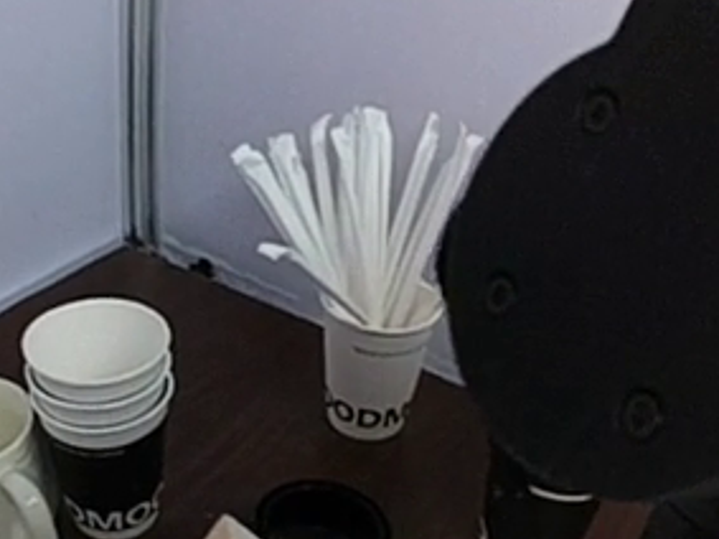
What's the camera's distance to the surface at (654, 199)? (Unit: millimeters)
Roughly 98 mm
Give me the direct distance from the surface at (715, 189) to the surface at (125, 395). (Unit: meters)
Roughly 0.423 m
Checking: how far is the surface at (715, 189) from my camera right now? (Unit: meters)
Roughly 0.092 m
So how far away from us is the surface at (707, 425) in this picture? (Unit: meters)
Roughly 0.088 m
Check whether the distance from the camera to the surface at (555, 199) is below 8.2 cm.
No
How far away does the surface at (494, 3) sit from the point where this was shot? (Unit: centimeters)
Roughly 65.1 cm
